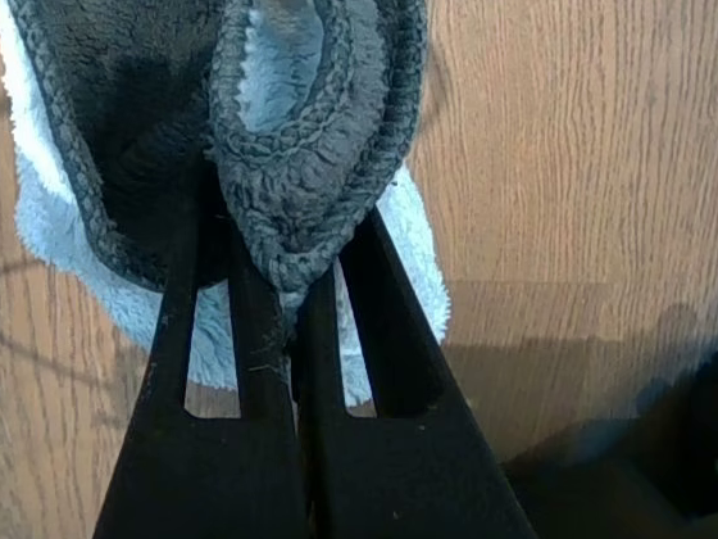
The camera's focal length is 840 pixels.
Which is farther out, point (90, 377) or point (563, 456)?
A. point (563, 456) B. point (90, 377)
A
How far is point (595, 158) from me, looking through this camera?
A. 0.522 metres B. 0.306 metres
A
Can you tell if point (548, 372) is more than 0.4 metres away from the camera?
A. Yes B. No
A
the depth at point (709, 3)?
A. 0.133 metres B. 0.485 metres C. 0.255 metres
B
